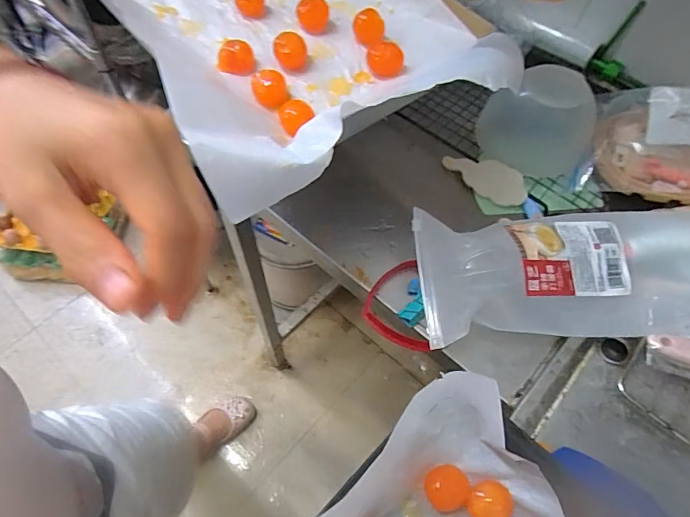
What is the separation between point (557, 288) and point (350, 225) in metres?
0.209

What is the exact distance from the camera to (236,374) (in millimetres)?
1243

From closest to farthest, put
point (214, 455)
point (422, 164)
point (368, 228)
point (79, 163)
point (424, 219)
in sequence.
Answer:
point (79, 163), point (424, 219), point (368, 228), point (422, 164), point (214, 455)

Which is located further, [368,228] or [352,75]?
[368,228]

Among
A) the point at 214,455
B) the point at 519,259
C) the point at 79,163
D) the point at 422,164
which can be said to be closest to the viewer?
the point at 79,163

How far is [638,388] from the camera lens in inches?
15.97

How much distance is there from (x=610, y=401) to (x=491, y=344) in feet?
0.353

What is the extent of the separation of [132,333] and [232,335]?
299mm

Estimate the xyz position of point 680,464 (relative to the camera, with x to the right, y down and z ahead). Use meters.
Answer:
(0.274, 0.169, 0.375)

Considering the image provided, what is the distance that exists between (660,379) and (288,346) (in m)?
1.017

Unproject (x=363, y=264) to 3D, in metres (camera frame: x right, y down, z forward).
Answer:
(0.018, 0.007, 0.467)

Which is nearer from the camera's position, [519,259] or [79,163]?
[79,163]

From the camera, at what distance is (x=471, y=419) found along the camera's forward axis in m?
0.348

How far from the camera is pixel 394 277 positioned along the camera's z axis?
456 millimetres

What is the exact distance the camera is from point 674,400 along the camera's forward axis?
1.314 feet

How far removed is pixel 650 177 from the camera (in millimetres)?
476

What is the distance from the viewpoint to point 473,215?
1.650 feet

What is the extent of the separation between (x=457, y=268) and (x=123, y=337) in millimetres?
1187

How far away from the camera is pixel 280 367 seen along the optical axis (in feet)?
4.213

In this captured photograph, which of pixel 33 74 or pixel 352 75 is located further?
pixel 352 75

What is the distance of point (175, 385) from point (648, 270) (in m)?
1.164

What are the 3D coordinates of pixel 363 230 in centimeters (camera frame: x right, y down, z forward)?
(2.0, -3.0, 48.2)

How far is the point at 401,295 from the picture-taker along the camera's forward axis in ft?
1.471
